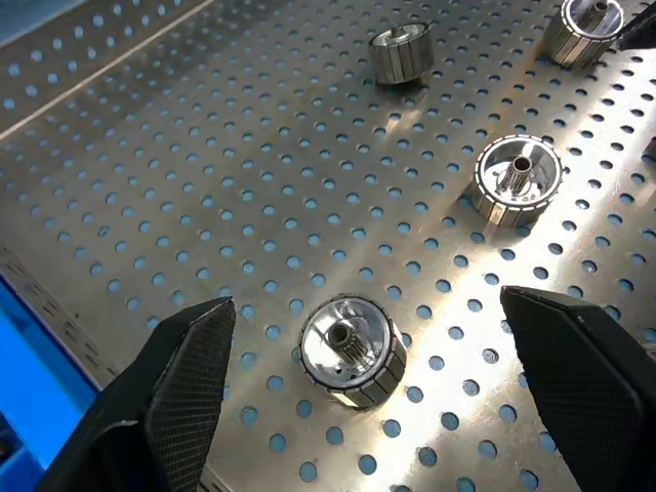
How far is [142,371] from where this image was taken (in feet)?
0.218

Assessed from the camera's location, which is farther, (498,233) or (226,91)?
(226,91)

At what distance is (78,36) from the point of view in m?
0.256

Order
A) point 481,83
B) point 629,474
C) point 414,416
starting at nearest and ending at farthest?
point 629,474 < point 414,416 < point 481,83

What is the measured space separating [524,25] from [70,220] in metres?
0.297

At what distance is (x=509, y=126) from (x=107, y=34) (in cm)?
26.3

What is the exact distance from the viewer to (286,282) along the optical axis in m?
0.182

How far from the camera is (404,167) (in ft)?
0.684

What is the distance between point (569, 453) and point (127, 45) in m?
0.331

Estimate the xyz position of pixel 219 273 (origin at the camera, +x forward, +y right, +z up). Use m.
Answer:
(0.188, -0.050, -0.012)

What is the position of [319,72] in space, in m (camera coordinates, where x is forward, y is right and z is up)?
(0.253, -0.005, 0.111)

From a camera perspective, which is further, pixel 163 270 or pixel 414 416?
pixel 163 270

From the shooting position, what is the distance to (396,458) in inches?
5.55

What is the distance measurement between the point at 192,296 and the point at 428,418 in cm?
11.3

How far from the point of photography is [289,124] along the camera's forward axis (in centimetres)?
23.2

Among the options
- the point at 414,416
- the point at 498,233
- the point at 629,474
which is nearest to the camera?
the point at 629,474

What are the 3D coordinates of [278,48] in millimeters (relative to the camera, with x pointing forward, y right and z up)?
(269, -33, 134)

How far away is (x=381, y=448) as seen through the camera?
14.3 cm

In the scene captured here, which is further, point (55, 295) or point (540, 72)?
point (540, 72)

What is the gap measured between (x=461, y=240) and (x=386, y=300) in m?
0.046

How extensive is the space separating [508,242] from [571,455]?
0.394 ft

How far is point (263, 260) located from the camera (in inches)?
7.44

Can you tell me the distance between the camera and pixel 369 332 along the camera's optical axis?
153 mm
